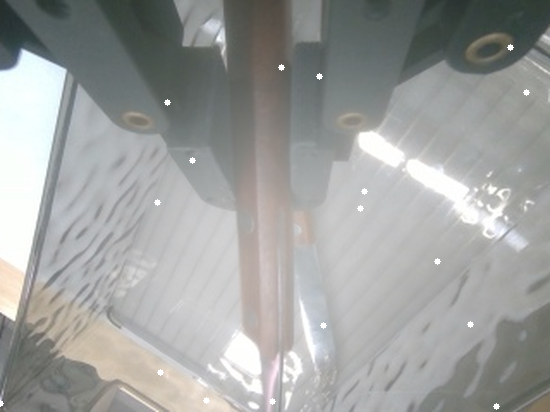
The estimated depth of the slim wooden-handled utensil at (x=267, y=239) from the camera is 7.9 centimetres.
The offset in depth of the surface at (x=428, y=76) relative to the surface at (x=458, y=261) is -2.5 centimetres.
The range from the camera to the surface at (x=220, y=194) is 8.2 centimetres.
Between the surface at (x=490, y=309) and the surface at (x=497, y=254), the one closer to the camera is the surface at (x=490, y=309).
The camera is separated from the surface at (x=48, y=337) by 19.6 centimetres.
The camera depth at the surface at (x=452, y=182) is 15.5 centimetres.
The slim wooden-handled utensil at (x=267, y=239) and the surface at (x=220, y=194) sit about 1.4 centimetres from each other.
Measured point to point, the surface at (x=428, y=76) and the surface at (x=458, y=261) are 8.5 centimetres apart.
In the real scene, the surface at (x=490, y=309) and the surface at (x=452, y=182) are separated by 5.4 centimetres, point to point.
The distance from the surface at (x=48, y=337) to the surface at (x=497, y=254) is 21.9 centimetres.
